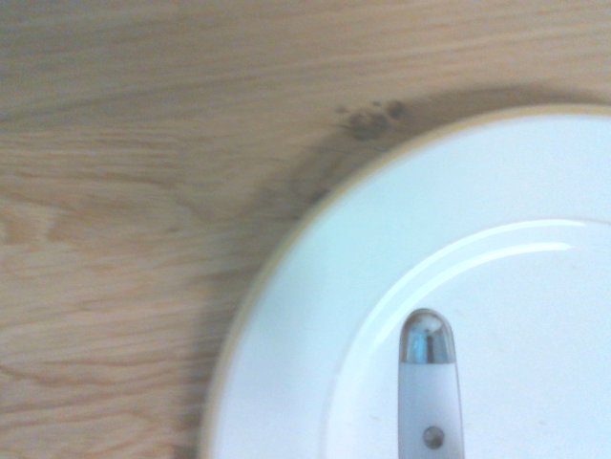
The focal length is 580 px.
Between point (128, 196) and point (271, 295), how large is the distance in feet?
0.249

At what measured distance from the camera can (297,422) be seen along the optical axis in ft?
0.734

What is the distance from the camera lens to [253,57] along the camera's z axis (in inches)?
9.67

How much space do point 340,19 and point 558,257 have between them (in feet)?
0.440

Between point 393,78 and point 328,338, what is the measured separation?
110 millimetres

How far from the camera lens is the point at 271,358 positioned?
0.725 feet

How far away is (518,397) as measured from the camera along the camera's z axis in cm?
23.6

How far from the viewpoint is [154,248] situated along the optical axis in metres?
0.243

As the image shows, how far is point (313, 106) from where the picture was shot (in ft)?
0.802

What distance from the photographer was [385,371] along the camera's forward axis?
0.767ft

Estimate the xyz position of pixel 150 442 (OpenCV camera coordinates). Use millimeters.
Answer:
(-64, 89, 239)

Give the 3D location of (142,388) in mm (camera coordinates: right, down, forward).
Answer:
(-68, 68, 240)

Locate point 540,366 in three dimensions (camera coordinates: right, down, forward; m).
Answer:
(0.095, 0.058, 0.237)

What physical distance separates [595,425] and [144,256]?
0.195m

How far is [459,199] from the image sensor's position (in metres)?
0.228

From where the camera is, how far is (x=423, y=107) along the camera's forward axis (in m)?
0.243

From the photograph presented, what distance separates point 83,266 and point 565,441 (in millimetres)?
209

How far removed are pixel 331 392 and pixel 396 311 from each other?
0.041 metres
